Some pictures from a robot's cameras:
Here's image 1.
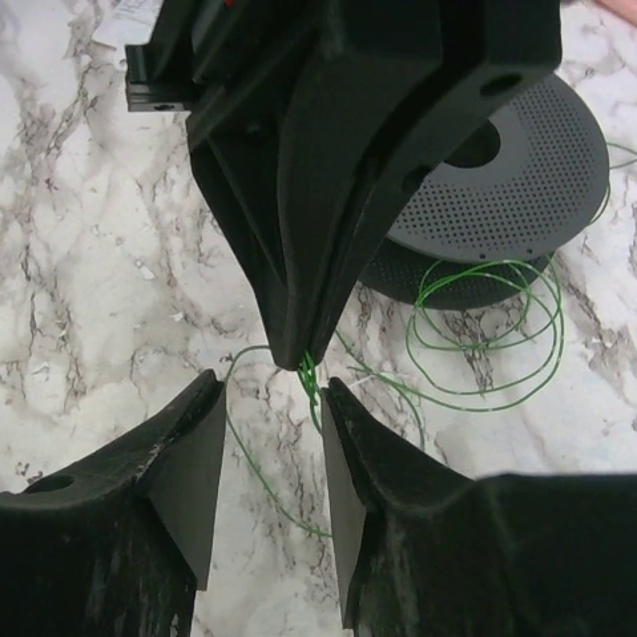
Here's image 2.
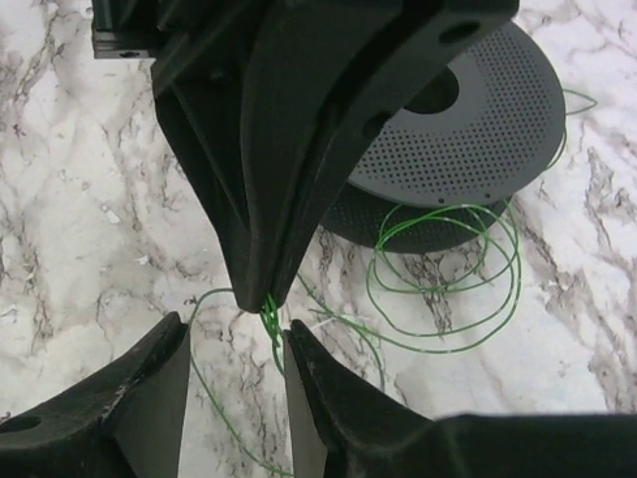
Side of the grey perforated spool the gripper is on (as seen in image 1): left
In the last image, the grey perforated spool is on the right.
